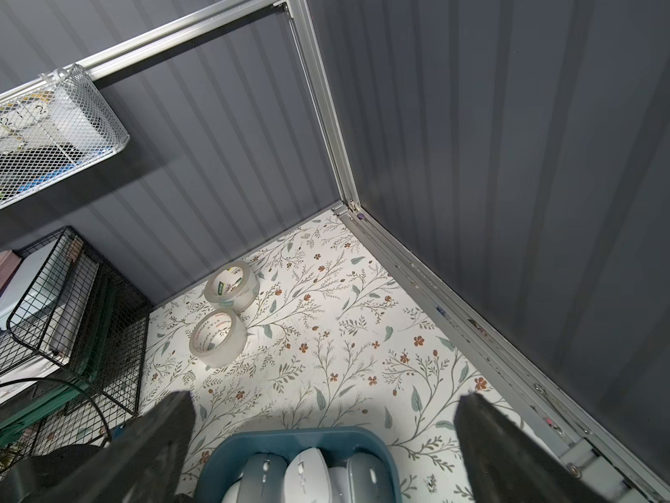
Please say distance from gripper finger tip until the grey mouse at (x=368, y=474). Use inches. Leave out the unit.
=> 11.6
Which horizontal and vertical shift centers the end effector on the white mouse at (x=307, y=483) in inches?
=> left by 1.0 and down by 10.9
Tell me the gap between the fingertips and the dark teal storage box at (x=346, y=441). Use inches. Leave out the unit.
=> 11.9
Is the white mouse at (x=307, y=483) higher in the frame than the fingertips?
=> no
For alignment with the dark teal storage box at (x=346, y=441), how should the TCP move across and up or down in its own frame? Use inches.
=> right by 0.8 and down by 10.4
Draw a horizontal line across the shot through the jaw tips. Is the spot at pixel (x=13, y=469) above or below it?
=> below
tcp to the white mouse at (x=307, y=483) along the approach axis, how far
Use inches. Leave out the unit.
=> 4.4
